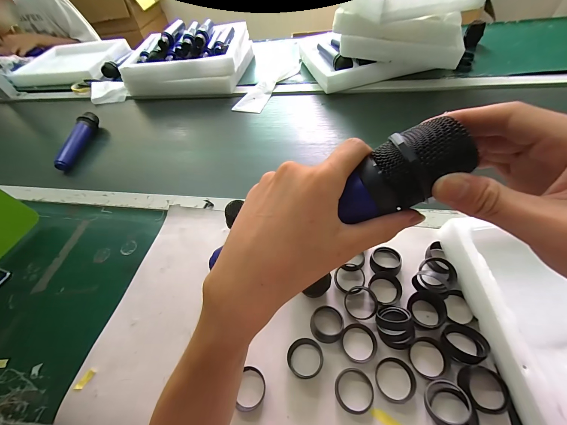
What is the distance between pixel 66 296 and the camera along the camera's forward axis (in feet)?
1.363

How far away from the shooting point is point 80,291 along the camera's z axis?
419 mm

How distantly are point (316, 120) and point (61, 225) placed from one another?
1.985 ft

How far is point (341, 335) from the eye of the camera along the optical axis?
1.073 ft

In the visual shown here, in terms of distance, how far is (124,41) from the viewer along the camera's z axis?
3.449ft

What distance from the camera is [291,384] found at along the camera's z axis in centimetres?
30.5

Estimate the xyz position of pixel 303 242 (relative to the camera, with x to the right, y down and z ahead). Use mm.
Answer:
(11, 17, 140)

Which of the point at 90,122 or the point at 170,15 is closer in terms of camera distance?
the point at 90,122

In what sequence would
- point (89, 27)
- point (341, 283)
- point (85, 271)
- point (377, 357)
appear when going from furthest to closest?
point (89, 27), point (85, 271), point (341, 283), point (377, 357)

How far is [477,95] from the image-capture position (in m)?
0.677

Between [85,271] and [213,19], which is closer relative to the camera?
[85,271]

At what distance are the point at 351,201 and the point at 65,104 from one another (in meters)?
1.364

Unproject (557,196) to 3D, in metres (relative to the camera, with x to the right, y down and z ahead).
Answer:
(0.141, -0.008, 0.130)

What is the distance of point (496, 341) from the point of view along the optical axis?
28.0 cm

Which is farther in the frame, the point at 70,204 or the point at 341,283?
the point at 70,204

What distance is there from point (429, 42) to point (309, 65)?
319 mm

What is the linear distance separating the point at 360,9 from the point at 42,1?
148.0 cm

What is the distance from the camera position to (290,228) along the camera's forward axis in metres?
0.141

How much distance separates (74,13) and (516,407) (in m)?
1.944

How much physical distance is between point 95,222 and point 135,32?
87.17 inches

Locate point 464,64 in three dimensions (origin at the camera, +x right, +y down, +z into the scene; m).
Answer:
(0.497, -0.406, 0.691)

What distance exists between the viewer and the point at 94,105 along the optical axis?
2.746 feet

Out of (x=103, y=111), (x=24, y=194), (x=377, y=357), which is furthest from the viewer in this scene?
(x=103, y=111)
